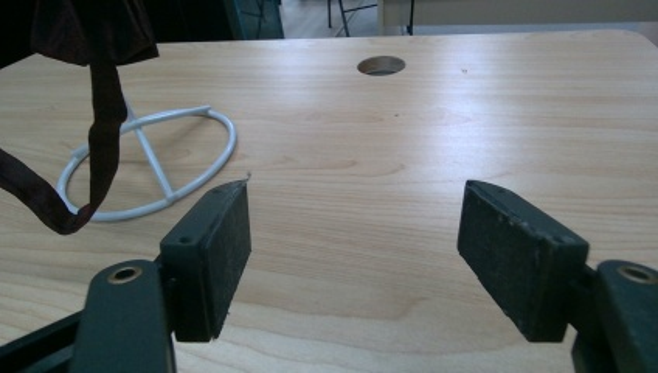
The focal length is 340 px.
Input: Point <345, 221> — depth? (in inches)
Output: 7.8
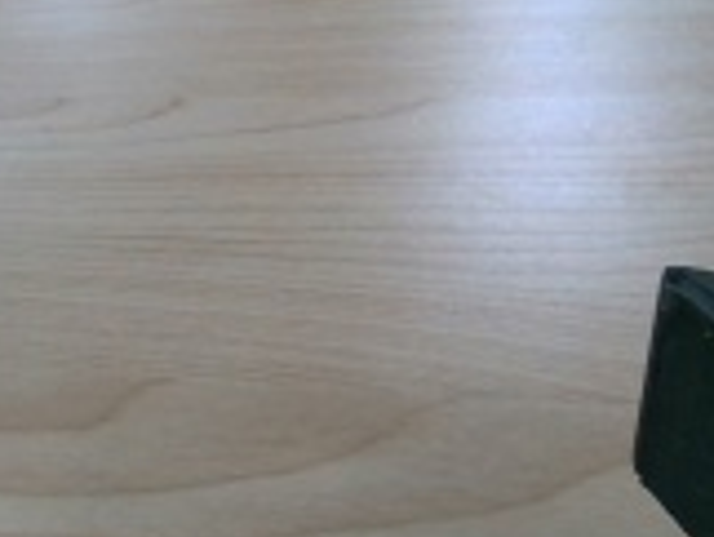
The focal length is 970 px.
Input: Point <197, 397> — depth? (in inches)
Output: 7.1
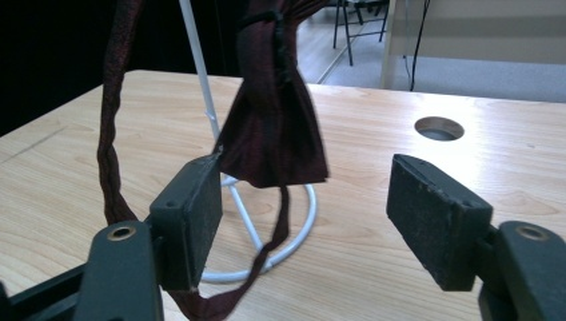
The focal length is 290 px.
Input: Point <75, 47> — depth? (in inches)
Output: 34.5
